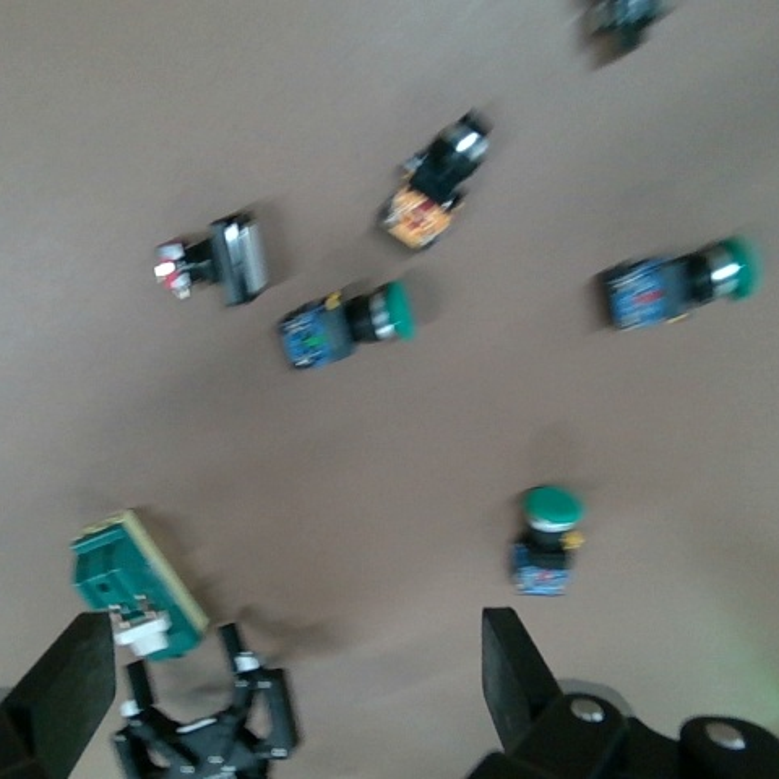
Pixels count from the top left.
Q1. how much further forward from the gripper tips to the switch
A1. approximately 27.9 cm

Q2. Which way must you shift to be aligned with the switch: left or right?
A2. left

